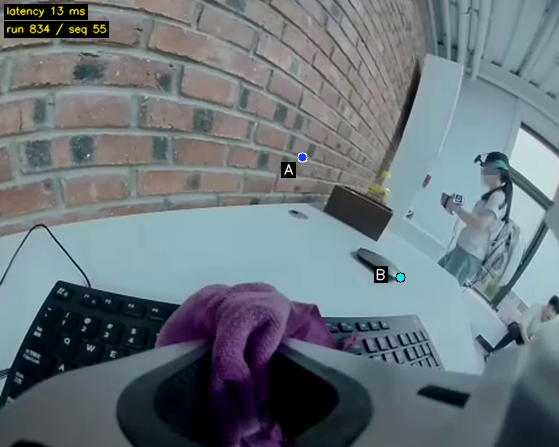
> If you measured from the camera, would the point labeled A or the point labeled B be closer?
Should be the point labeled B.
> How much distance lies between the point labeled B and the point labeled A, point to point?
16.3 inches or so.
